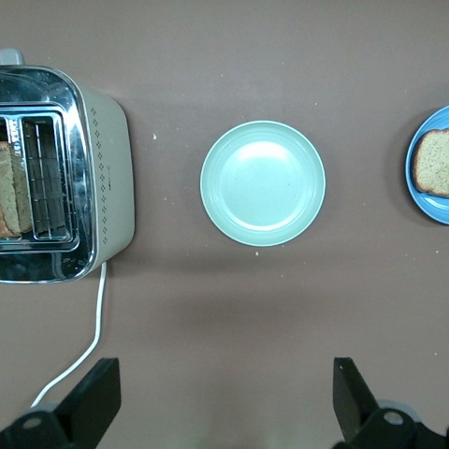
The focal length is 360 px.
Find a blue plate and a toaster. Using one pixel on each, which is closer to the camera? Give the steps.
Blue plate: pixel (263, 172), depth ≈ 58.6 cm
Toaster: pixel (67, 133), depth ≈ 40.0 cm
Compare the depths: 40.0 < 58.6
Answer: toaster
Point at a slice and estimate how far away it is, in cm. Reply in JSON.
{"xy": [446, 152], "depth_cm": 57.6}
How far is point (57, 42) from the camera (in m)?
0.551
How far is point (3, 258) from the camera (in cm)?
41.9
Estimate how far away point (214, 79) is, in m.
0.568
